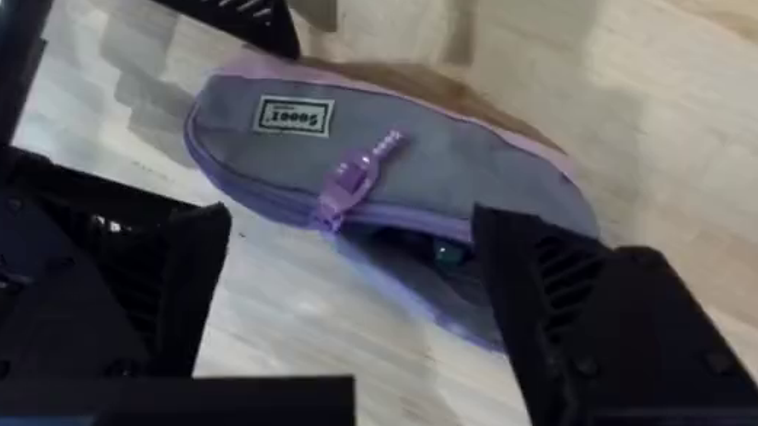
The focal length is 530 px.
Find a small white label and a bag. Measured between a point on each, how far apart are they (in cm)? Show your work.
Small white label: at (287, 115), depth ≈ 26.7 cm
Bag: at (364, 166), depth ≈ 23.4 cm
Gap in the image plane ≈ 4.6 cm
Depth gap = 26.7 − 23.4 = 3.3 cm
Straight-line distance = √(gap in the image plane² + depth gap²) = √(4.6² + 3.3²) = 5.7 cm
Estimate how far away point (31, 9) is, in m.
0.176
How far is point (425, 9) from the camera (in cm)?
28.2
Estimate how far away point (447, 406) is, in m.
0.410
